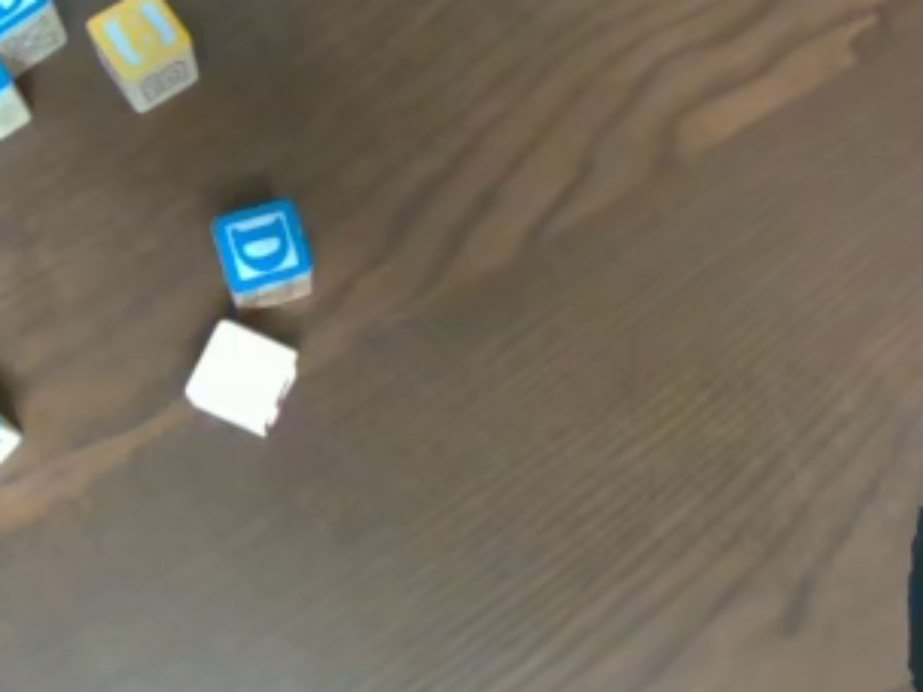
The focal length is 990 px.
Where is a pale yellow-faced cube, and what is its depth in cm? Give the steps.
Pixel: (144, 50)
Edges: (117, 5), (176, 94)
Apparent size = √((176 − 117)² + (94 − 5)²) = 107 px
Real size ≈ 4.1 cm
Depth = focal length × real size ÷ apparent size = 990 × 4.1 ÷ 107 = 37.9 cm
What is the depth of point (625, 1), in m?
0.447
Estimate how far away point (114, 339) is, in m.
0.390
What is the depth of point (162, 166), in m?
0.411
